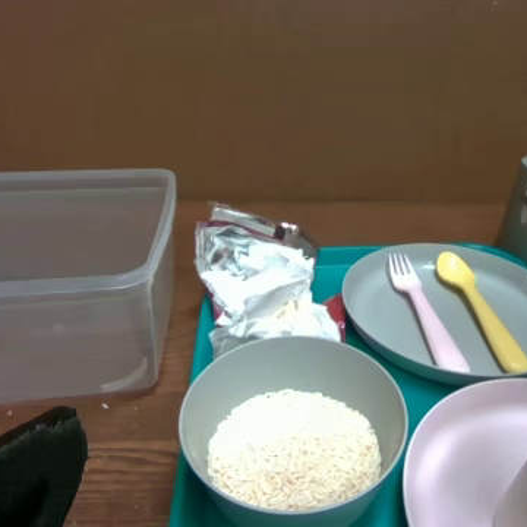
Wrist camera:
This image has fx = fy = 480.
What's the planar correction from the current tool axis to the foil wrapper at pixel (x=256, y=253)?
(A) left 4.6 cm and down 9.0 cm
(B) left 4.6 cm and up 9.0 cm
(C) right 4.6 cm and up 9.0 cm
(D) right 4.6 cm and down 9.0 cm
(A)
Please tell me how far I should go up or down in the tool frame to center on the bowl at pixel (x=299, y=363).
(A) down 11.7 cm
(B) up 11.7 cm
(A)
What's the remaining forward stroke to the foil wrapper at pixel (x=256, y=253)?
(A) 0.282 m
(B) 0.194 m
(A)
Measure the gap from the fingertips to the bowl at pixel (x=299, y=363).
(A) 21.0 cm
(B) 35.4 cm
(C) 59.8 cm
(A)
